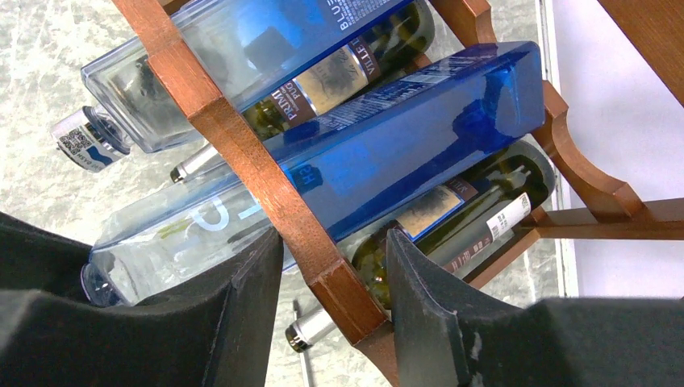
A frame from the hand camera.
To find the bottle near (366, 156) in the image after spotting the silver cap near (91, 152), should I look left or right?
Right
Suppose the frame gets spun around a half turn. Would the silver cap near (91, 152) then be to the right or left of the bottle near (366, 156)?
Right
